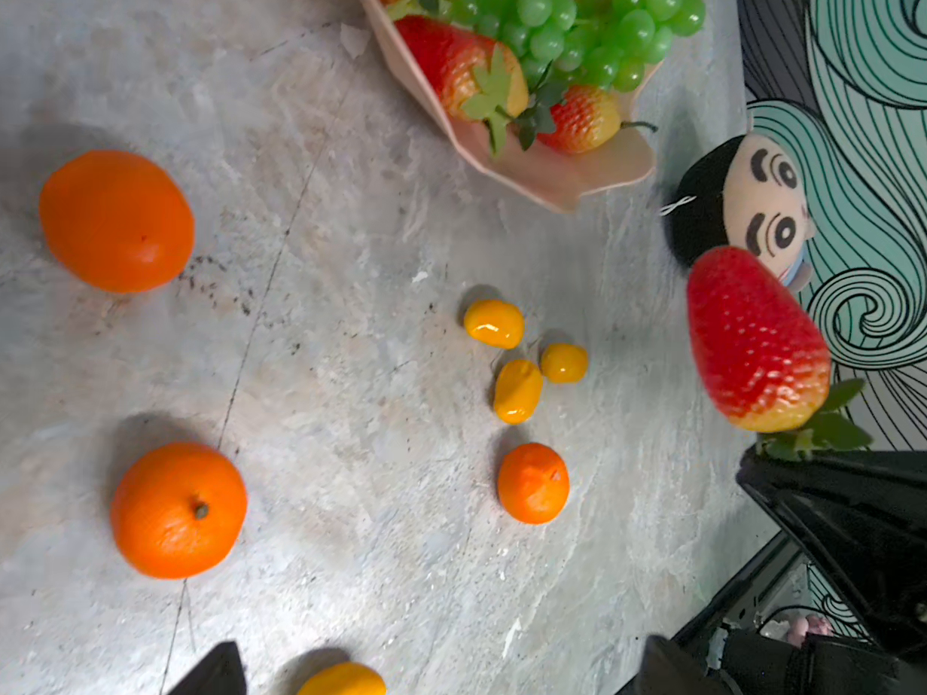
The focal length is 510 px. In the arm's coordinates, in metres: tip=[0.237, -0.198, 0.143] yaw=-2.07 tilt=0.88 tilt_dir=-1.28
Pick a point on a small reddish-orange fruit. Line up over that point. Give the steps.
Small reddish-orange fruit: pixel (115, 212)
Where the gripper would land: (240, 549)
Error right in the image ≈ -0.045 m
Error up in the image ≈ 0.101 m
Image right, in the arm's axes = (cos(yaw), sin(yaw)) = (cos(-2.07), sin(-2.07)) = (-0.479, -0.878)
Image up, in the arm's axes = (-sin(yaw), cos(yaw)) = (0.878, -0.479)
Move = error right × image right + error up × image up = -0.045 × (-0.479, -0.878) + 0.101 × (0.878, -0.479) = (0.110, -0.009) m
New position = tip + move = (0.237, -0.198) + (0.110, -0.009) = (0.347, -0.207) m
Length of the move = √(0.110² + (-0.009)²) = 0.110 m
Already lined up (within 0.02 m)? 0.110 ≥ 0.02, so no
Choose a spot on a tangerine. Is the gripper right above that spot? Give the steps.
Tangerine: pixel (180, 501)
Where the gripper would land: (240, 549)
Error right in the image ≈ -0.022 m
Error up in the image ≈ 0.018 m
Image right, in the arm's axes = (cos(yaw), sin(yaw)) = (cos(-2.07), sin(-2.07)) = (-0.479, -0.878)
Image up, in the arm's axes = (-sin(yaw), cos(yaw)) = (0.878, -0.479)
Move = error right × image right + error up × image up = -0.022 × (-0.479, -0.878) + 0.018 × (0.878, -0.479) = (0.026, 0.011) m
New position = tip + move = (0.237, -0.198) + (0.026, 0.011) = (0.263, -0.187) m
Length of the move = √(0.026² + 0.011²) = 0.028 m
Lined up (within 0.02 m)? 0.028 ≥ 0.02, so no
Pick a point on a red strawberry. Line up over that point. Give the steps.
Red strawberry: pixel (763, 356)
Where the gripper would land: (240, 549)
Error right in the image ≈ 0.115 m
Error up in the image ≈ 0.060 m
Image right, in the arm's axes = (cos(yaw), sin(yaw)) = (cos(-2.07), sin(-2.07)) = (-0.479, -0.878)
Image up, in the arm's axes = (-sin(yaw), cos(yaw)) = (0.878, -0.479)
Move = error right × image right + error up × image up = 0.115 × (-0.479, -0.878) + 0.060 × (0.878, -0.479) = (-0.002, -0.130) m
New position = tip + move = (0.237, -0.198) + (-0.002, -0.130) = (0.235, -0.328) m
Length of the move = √((-0.002)² + (-0.130)²) = 0.130 m
Already lined up (within 0.02 m)? 0.130 ≥ 0.02, so no
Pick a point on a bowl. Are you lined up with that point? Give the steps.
Bowl: pixel (582, 178)
Where the gripper would land: (240, 549)
Error right in the image ≈ 0.167 m
Error up in the image ≈ 0.168 m
Image right, in the arm's axes = (cos(yaw), sin(yaw)) = (cos(-2.07), sin(-2.07)) = (-0.479, -0.878)
Image up, in the arm's axes = (-sin(yaw), cos(yaw)) = (0.878, -0.479)
Move = error right × image right + error up × image up = 0.167 × (-0.479, -0.878) + 0.168 × (0.878, -0.479) = (0.068, -0.227) m
New position = tip + move = (0.237, -0.198) + (0.068, -0.227) = (0.305, -0.425) m
Length of the move = √(0.068² + (-0.227)²) = 0.237 m
Lined up (within 0.02 m)? 0.237 ≥ 0.02, so no
